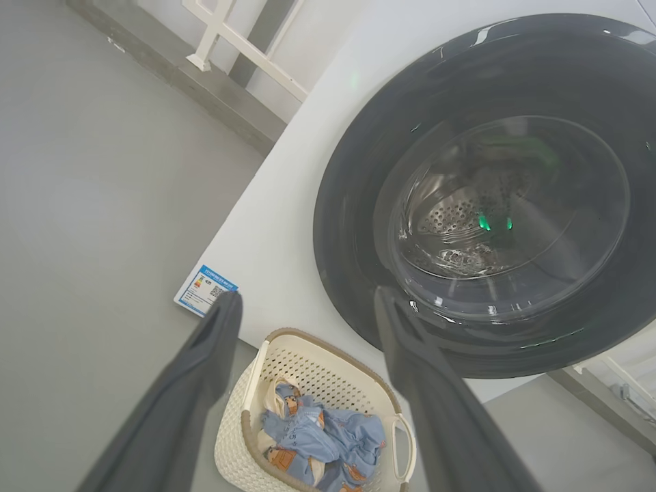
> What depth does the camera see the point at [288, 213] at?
455 millimetres
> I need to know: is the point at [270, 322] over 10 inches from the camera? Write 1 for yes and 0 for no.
1
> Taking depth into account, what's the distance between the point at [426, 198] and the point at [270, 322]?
324 millimetres
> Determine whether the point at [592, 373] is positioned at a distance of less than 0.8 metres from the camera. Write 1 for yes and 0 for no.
0
